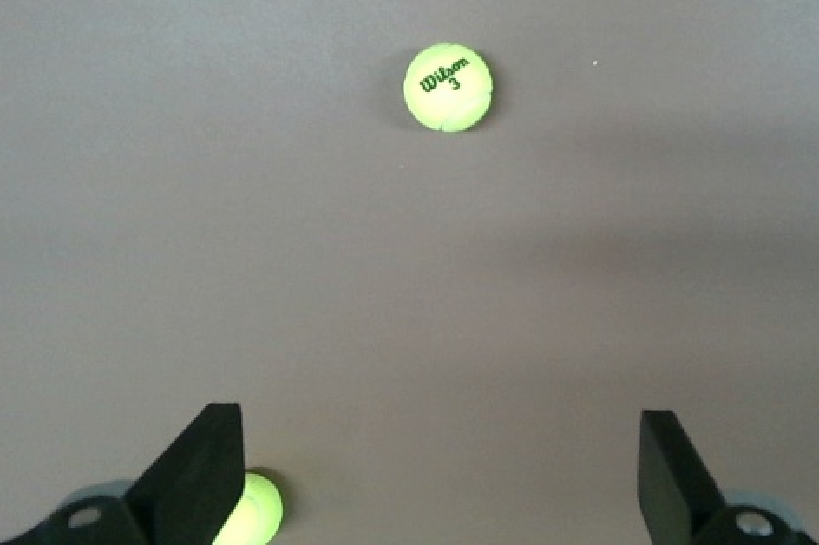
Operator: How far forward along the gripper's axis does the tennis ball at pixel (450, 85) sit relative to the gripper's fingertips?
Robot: 350 mm
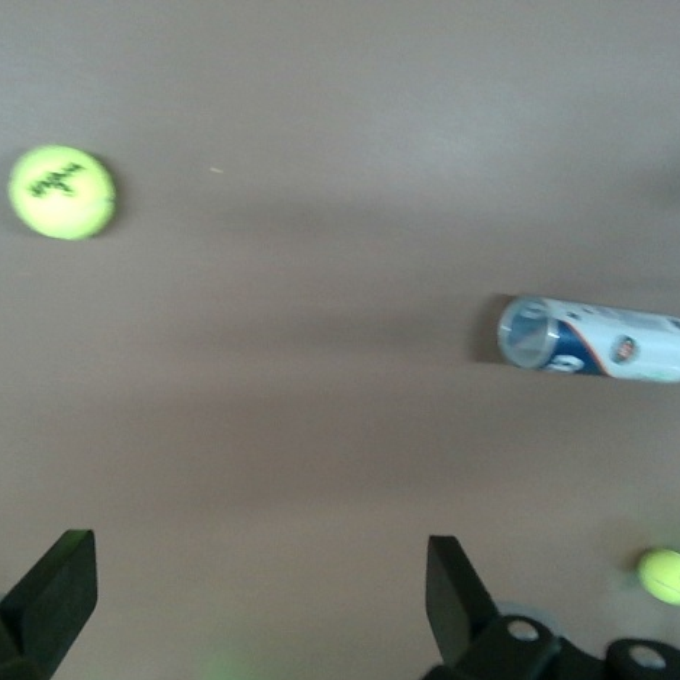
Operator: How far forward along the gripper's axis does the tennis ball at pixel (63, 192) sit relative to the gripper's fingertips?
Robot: 251 mm
